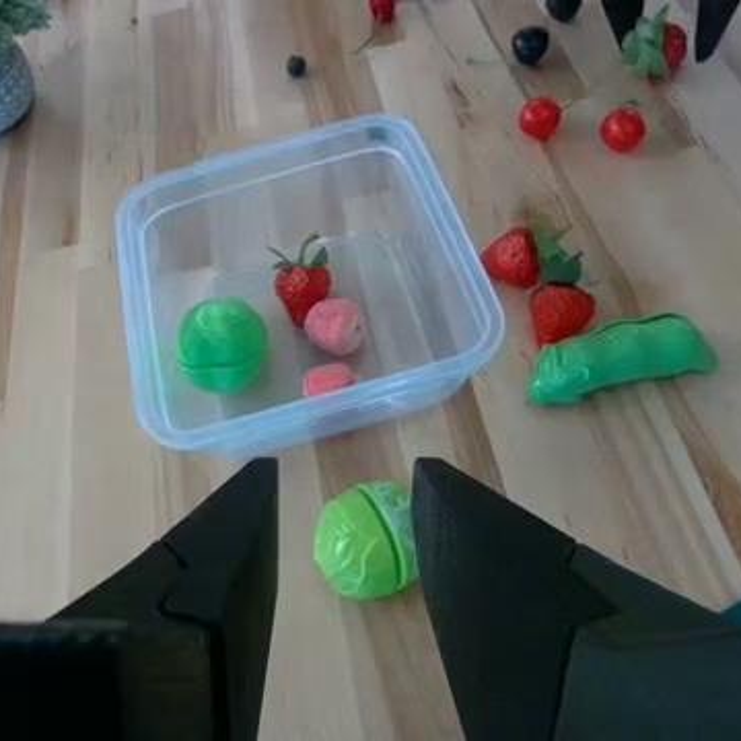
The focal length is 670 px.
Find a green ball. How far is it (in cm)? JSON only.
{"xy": [363, 532], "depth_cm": 29.2}
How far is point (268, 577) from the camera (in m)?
0.087
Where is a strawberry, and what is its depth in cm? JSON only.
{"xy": [303, 278], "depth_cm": 36.0}
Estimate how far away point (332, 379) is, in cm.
35.5
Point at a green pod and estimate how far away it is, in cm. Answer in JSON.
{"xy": [647, 348], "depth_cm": 32.1}
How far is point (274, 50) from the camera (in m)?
0.537
